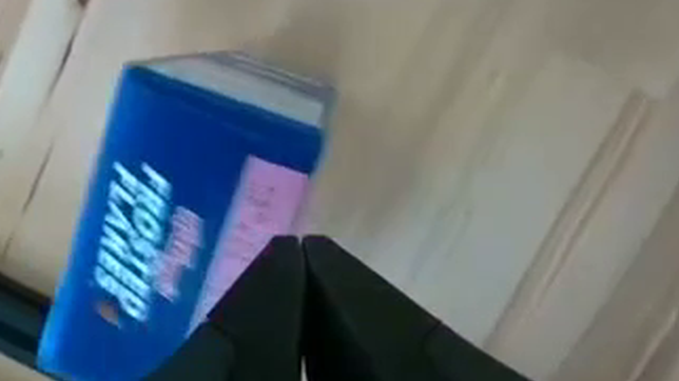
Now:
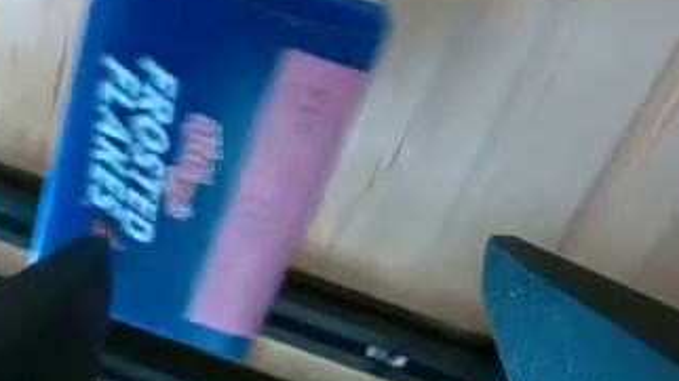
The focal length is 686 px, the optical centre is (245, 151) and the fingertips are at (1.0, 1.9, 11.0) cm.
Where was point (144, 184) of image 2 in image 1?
[139, 266]
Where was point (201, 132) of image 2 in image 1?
[184, 223]
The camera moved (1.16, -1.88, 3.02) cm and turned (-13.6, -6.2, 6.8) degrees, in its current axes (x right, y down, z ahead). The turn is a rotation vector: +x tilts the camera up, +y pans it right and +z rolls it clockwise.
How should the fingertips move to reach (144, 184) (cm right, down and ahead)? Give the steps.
Same point in image 1: (139, 266)
Lens distortion: small
With the camera's turn undone = (139, 266) rotated by (13.6, 6.2, -6.8) degrees = (219, 109)
Disparity in x = 219 - 144 = 75 px
Pixels from centre = 219 - 245 = -26 px
Depth = (focal length · move right - pixels from centre · move ahead) / disparity = (686 · 1.16 - (-26) · 3.02) / 75 = (795.76 - (-78.52)) / 75 = 874.28 / 75 = 11.7 cm
Right of the camera = (x - centre x) · depth / focal length = (144 - 245) · 11.7 / 686 = -1.7 cm
Down from the camera = (y - centre y) · depth / focal length = (184 - 151) · 11.7 / 686 = 0.6 cm
From the fingertips = (right, down, depth) - fingertips = (-1.7, 0.6, 11.7) - (1.0, 1.9, 11.0) = (-2.7, -1.3, 0.7) cm
Would closing now pinch that exact spot? maybe
